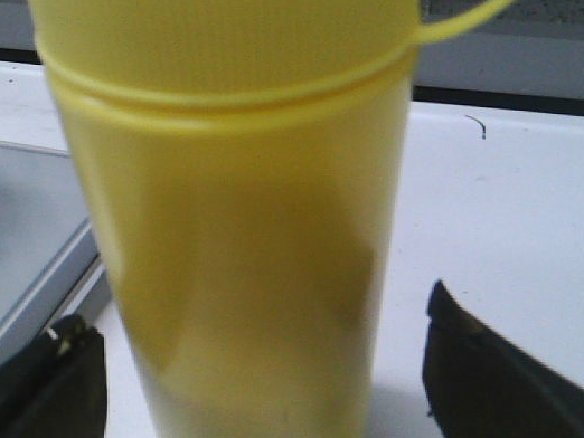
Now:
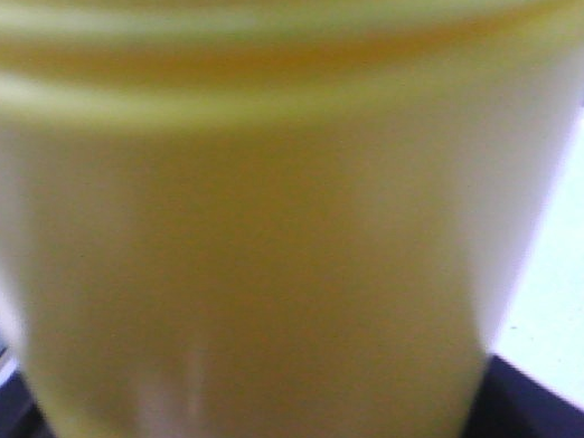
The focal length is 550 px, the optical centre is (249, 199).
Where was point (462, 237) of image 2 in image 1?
[383, 196]
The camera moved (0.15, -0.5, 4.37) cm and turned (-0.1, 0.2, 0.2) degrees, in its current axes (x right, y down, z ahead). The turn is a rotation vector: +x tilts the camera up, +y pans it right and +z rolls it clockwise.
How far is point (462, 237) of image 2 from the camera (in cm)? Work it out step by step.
Match in image 1: (383, 196)
Lens distortion: small
Corrected for the turn = (383, 196) rotated by (0.1, -0.2, -0.2) degrees = (381, 195)
Parallax in x = 381 - 462 = -81 px
Pixels from centre = 381 - 249 = 132 px
Depth = (focal length * move right - pixels from centre * move ahead) / parallax = (550 * 0.15 - 132 * 4.37) / (-81) = (82.5 - 576.84) / (-81) = -494.34 / (-81) = 6.1 cm
